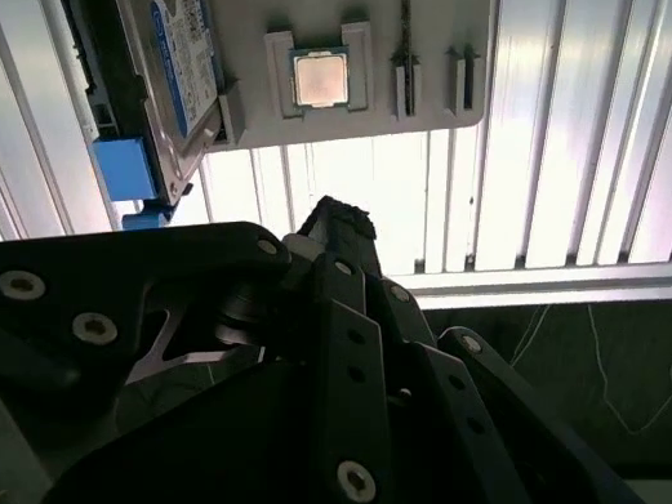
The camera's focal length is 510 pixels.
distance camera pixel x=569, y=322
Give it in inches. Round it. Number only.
57

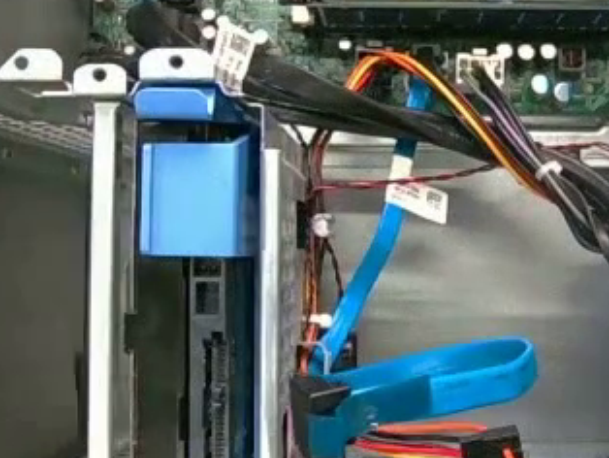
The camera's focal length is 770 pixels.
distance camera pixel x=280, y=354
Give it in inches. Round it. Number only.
8

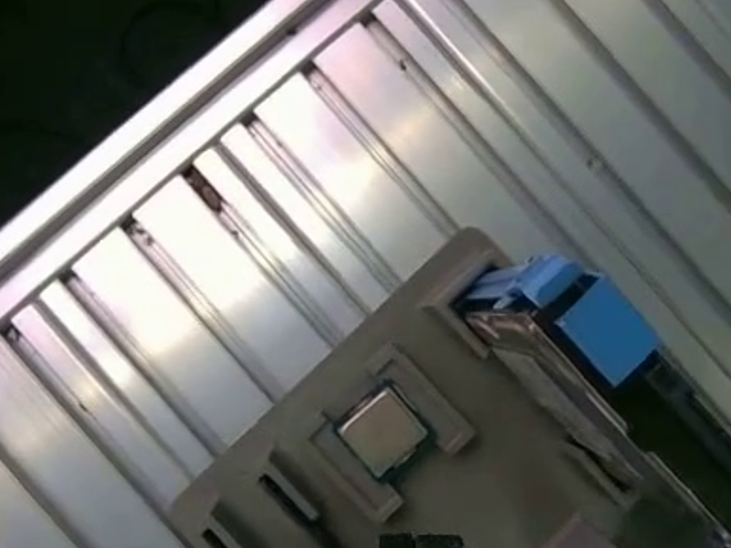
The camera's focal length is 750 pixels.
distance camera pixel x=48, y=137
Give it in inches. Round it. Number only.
47

